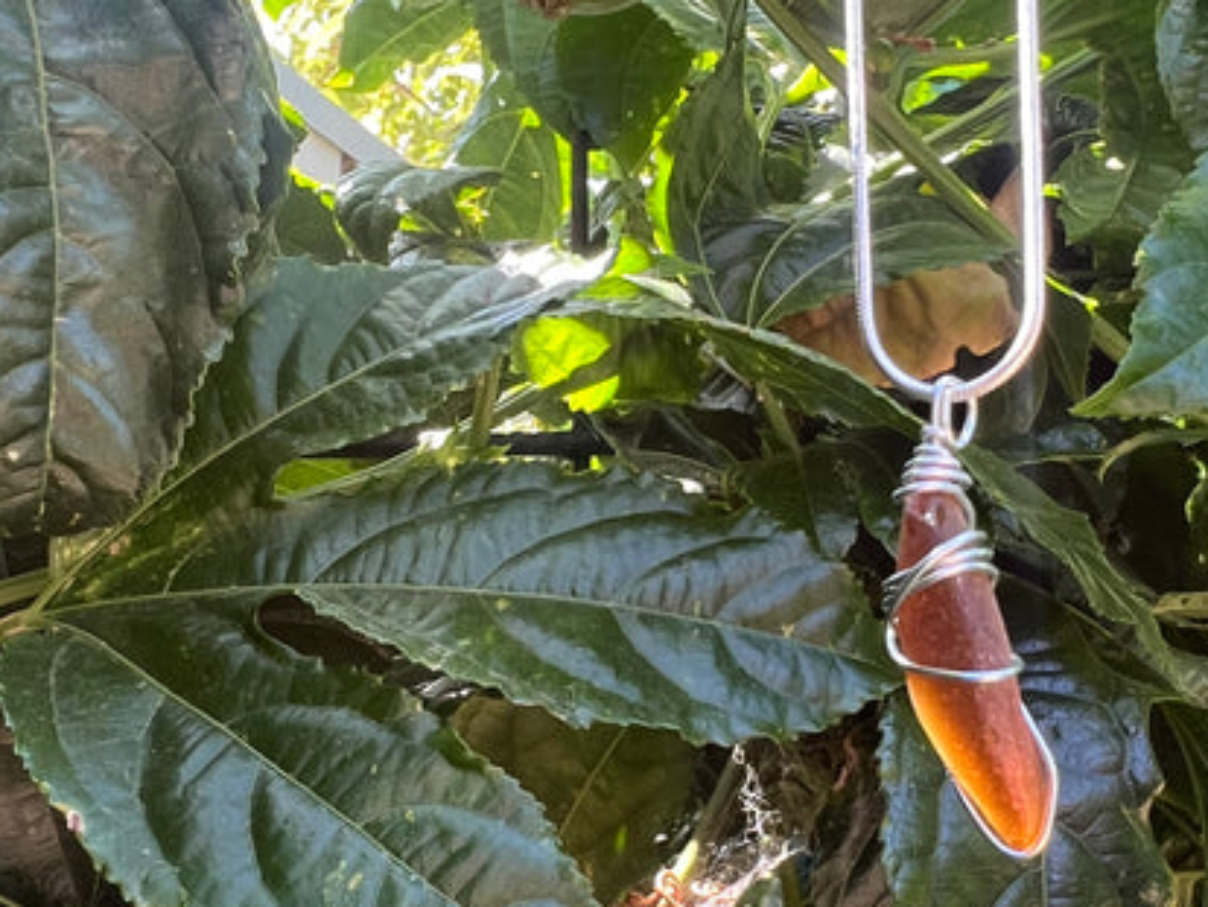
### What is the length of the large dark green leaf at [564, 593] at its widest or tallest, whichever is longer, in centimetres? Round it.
11

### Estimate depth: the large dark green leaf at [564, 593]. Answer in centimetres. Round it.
34

